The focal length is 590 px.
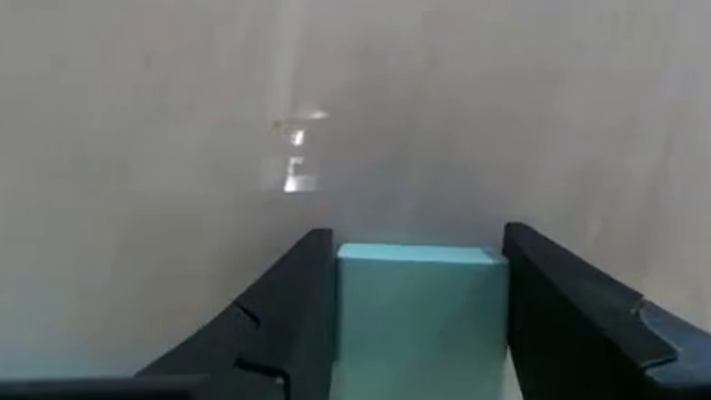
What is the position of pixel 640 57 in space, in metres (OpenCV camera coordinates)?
(0.051, -0.026, 0.103)

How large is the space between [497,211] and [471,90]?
2.2cm

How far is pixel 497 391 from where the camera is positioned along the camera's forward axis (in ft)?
0.31

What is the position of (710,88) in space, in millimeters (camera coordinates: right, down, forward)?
(64, -20, 103)

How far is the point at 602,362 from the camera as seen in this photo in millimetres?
67

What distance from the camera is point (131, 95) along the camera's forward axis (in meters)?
0.11

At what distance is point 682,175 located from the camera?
10.5 centimetres

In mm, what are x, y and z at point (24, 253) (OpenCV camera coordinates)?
(-59, 9, 109)

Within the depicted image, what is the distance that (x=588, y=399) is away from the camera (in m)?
0.07

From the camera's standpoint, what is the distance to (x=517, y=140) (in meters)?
0.10

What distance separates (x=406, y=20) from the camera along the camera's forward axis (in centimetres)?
10.3

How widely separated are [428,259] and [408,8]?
44 millimetres

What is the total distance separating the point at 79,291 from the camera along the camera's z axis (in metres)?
0.11

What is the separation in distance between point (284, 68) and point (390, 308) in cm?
4.5

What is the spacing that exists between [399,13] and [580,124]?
0.125 feet

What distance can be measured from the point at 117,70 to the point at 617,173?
0.09 m

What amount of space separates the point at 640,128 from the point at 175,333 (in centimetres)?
9.2

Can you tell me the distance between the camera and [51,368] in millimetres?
111
